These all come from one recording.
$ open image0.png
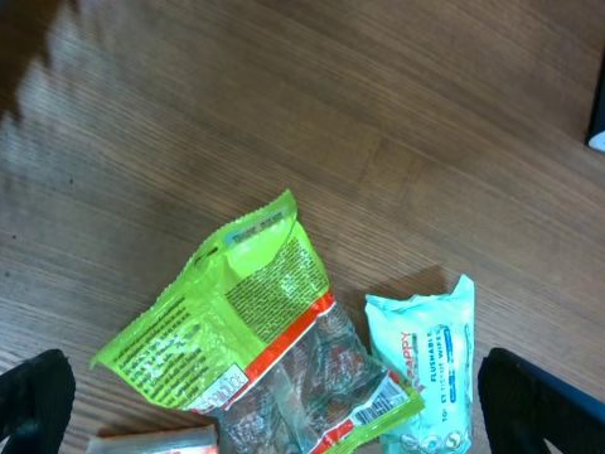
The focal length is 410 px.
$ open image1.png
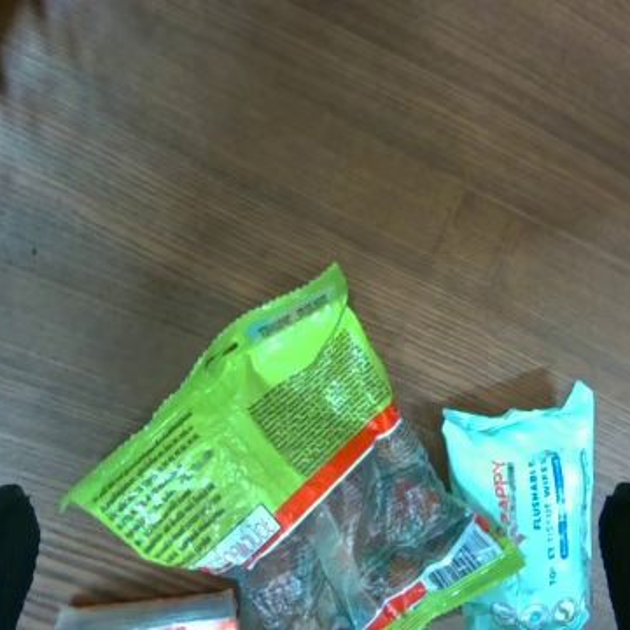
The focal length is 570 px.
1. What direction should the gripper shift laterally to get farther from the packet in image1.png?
left
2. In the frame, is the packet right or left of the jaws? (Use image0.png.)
right
